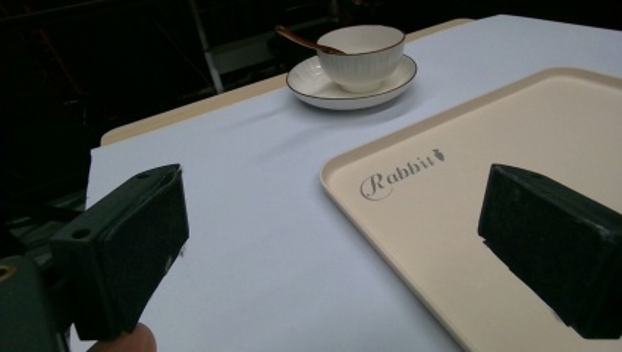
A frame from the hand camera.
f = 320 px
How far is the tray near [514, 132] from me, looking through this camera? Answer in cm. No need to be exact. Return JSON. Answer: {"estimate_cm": 34}
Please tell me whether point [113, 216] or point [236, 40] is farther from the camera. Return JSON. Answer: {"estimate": "point [236, 40]"}
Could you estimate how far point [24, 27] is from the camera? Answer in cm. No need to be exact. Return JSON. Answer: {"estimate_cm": 121}
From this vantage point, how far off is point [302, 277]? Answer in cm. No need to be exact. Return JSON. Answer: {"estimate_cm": 24}
